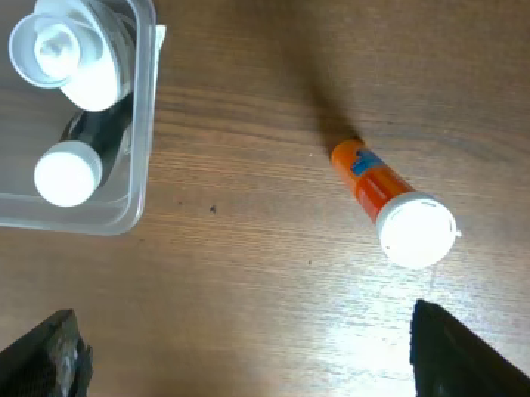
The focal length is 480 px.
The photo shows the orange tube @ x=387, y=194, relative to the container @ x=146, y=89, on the right.
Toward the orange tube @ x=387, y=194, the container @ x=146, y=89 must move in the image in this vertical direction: down.
